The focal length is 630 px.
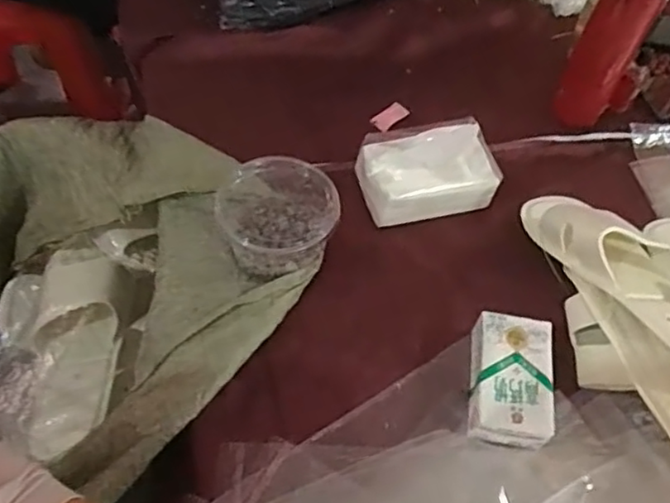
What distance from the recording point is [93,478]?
536 millimetres

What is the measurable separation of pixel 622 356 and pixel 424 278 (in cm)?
19.6

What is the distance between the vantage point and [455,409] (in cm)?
56.3

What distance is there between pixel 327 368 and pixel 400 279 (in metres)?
0.124

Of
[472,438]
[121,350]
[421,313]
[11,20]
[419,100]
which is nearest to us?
[472,438]

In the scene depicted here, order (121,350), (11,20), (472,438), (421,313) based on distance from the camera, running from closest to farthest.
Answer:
(472,438), (421,313), (121,350), (11,20)

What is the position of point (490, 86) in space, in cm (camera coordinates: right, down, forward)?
(20.1, -21.3, 80.8)

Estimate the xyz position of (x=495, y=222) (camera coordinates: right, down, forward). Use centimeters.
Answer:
(17.3, -3.2, 67.5)

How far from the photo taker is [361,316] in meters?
0.621

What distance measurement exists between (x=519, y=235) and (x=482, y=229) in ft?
0.127

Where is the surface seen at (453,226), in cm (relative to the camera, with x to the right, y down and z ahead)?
(12.8, -2.7, 67.7)

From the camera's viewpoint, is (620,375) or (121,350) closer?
(620,375)

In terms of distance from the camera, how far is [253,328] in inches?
22.42

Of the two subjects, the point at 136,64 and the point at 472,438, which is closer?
the point at 472,438

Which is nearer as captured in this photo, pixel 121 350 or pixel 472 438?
pixel 472 438

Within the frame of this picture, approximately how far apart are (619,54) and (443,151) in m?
0.251

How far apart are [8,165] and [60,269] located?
0.192m

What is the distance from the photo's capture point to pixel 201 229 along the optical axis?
0.652 m

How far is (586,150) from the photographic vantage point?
0.751 meters

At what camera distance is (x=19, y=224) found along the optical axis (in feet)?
2.696

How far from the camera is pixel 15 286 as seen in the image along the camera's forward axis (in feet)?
2.630

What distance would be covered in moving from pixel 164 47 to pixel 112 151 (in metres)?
0.162

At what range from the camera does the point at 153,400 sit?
549mm
